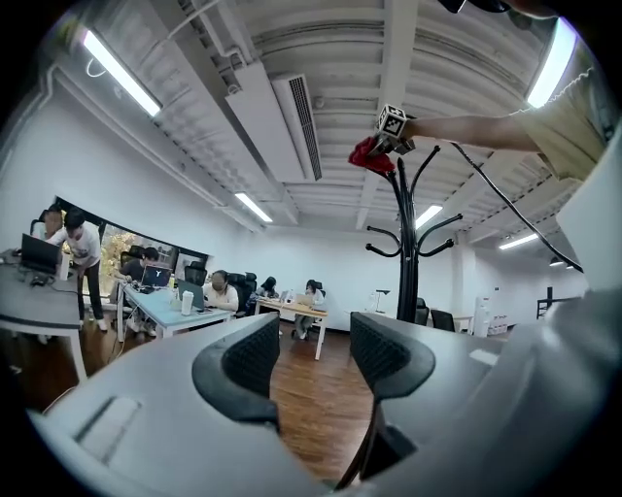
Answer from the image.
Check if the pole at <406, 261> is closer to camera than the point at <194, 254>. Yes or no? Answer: Yes.
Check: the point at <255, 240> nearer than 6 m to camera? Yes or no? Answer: Yes.
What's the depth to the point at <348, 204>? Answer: Approximately 3.09 m.
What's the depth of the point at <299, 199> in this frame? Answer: Approximately 3.27 m.
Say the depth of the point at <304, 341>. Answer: Approximately 2.62 m.
